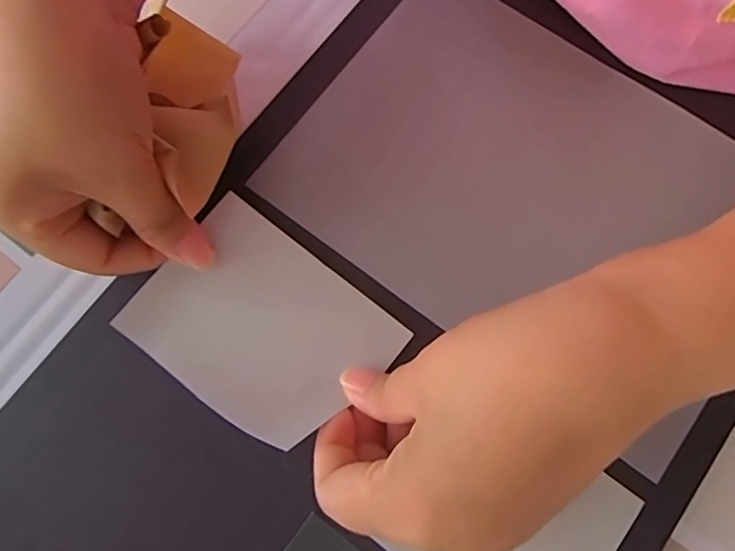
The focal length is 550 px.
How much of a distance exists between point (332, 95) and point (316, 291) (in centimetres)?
10.0

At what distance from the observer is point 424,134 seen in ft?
0.943

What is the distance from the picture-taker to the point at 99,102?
0.657 ft

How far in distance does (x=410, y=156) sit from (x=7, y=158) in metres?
0.174

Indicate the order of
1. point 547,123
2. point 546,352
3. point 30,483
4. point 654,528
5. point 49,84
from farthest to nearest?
point 547,123, point 30,483, point 654,528, point 49,84, point 546,352

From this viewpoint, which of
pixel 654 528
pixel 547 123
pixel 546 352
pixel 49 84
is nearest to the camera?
pixel 546 352

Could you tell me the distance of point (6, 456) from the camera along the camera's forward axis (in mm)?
251

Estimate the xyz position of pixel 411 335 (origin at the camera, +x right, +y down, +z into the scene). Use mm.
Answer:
(20, 27, 250)

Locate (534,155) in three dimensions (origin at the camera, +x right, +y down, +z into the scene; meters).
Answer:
(0.086, -0.061, 0.277)

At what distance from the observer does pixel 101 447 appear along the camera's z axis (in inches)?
9.72

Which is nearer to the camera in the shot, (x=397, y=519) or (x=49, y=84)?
(x=397, y=519)

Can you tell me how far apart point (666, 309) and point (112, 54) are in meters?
0.206

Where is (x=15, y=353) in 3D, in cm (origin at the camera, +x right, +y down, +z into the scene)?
(-16.2, 3.6, 26.5)

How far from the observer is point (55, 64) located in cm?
19.0

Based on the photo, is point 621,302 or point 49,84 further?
point 49,84

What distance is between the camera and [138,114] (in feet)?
0.704

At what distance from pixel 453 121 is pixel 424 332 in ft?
0.375

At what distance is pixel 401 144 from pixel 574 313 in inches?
6.11

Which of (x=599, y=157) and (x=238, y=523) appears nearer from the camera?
(x=238, y=523)

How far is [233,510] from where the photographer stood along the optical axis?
236 mm

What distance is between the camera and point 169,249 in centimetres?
24.4

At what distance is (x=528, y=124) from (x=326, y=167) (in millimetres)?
106

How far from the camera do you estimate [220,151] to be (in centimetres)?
24.1
